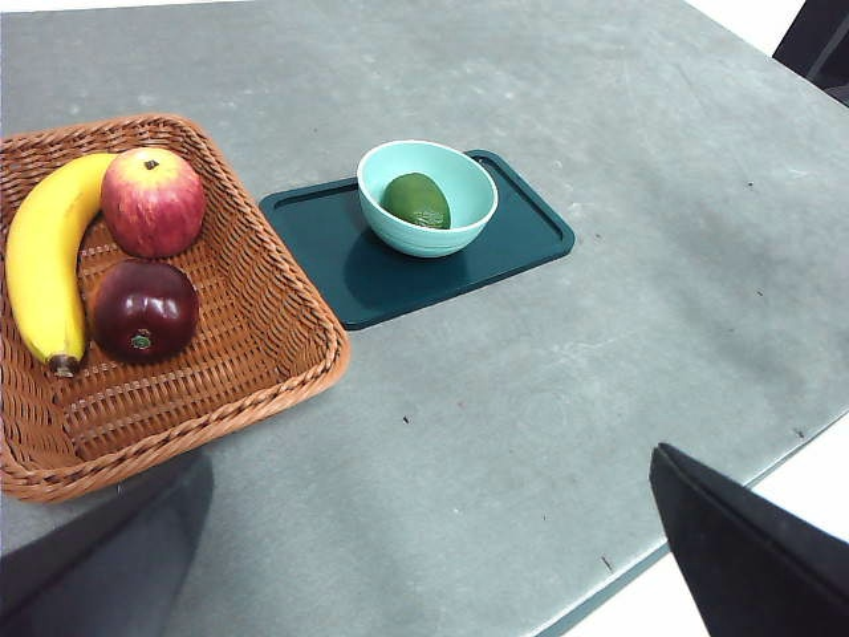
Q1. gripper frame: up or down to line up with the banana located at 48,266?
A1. Move down.

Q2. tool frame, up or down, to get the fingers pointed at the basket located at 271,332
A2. Go down.

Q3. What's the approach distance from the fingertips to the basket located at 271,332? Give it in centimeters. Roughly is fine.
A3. About 29 centimeters, forward only.

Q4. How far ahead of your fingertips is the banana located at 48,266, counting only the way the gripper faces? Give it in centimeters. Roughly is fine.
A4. 27 centimeters along the approach axis.

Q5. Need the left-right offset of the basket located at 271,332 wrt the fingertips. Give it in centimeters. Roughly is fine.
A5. 11 centimeters left.

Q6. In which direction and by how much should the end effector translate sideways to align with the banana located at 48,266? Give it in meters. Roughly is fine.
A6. Roughly 0.25 meters left.

